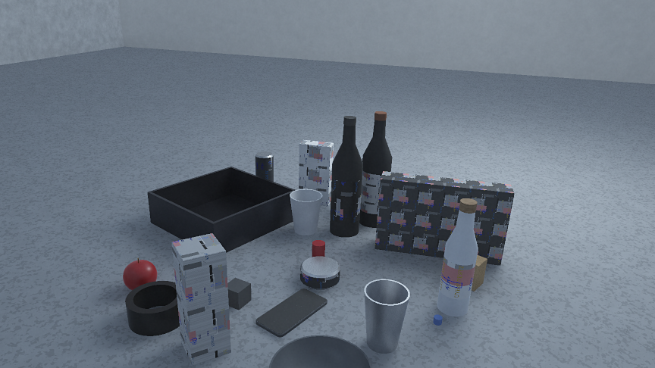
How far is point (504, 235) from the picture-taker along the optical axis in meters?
1.091

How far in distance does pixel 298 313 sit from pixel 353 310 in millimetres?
110

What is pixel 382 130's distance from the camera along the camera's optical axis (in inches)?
47.50

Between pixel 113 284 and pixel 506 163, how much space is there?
1.413 m

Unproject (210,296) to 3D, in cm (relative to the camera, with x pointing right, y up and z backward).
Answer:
(-18.4, -17.7, -76.4)

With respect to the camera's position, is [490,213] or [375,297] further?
[490,213]

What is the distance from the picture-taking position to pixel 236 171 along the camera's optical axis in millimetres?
1407

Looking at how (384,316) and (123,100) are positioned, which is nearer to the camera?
(384,316)

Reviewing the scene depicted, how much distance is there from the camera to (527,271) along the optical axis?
1.100 m

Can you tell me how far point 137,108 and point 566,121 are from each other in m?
2.172

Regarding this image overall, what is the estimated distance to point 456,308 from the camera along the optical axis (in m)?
0.929

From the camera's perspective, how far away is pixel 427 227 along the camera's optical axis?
1123 mm

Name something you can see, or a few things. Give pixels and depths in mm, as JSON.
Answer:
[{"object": "cube", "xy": [239, 293], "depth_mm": 922}, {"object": "box", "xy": [202, 297], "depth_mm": 757}, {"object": "phone", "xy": [291, 313], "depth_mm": 917}]

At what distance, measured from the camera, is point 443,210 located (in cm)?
110.0

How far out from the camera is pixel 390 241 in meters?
1.156

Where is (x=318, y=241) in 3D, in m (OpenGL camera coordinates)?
(-0.021, -0.128, -1.087)

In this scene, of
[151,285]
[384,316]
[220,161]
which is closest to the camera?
[384,316]

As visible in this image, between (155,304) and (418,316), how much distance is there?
50.7cm
